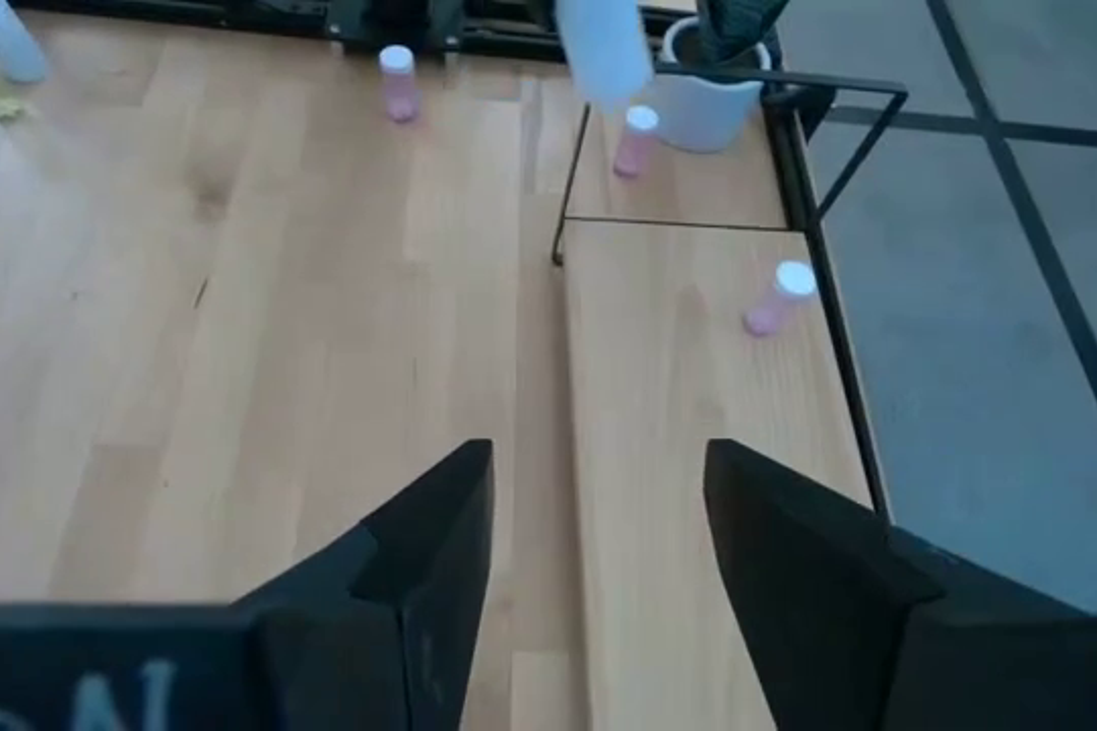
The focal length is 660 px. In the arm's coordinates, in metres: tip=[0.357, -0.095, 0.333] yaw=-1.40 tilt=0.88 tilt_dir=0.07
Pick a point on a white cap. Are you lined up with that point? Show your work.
White cap: pixel (797, 281)
Where the gripper would land, going straight down: (477, 657)
Gap right in the image ≈ 0.196 m
Gap up in the image ≈ 0.219 m
Image right, in the arm's axes = (cos(yaw), sin(yaw)) = (cos(-1.40), sin(-1.40)) = (0.170, -0.985)
Image up, in the arm's axes = (-sin(yaw), cos(yaw)) = (0.985, 0.170)
Move = gap right × image right + gap up × image up = 0.196 × (0.170, -0.985) + 0.219 × (0.985, 0.170) = (0.249, -0.156) m
Goal = tip + move = (0.357, -0.095) + (0.249, -0.156) = (0.606, -0.251) m
Distance to move = √(0.249² + (-0.156)²) = 0.294 m
Lined up (within 0.02 m)? 0.294 ≥ 0.02, so no
